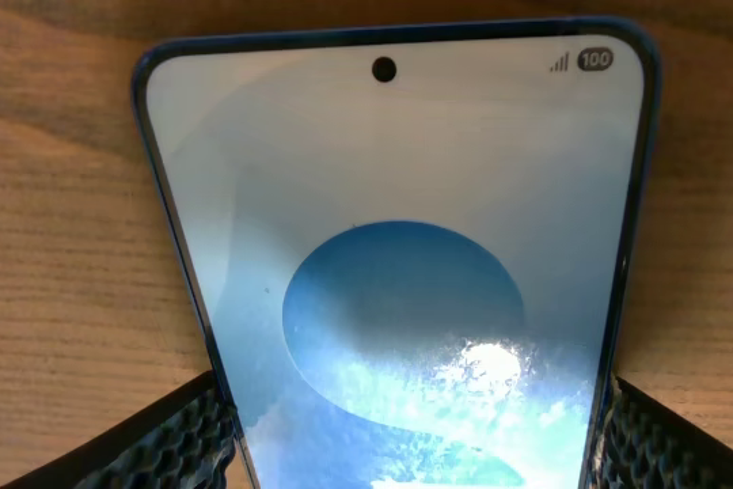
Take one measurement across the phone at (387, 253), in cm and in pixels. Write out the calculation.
True size ≈ 7.8 cm
Edge pixels: (180, 255), (630, 252)
Size in pixels = √((630 - 180)² + (255 - 252)²) = 450 px
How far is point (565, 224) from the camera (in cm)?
7.2
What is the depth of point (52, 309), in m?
0.09
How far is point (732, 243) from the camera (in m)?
0.08
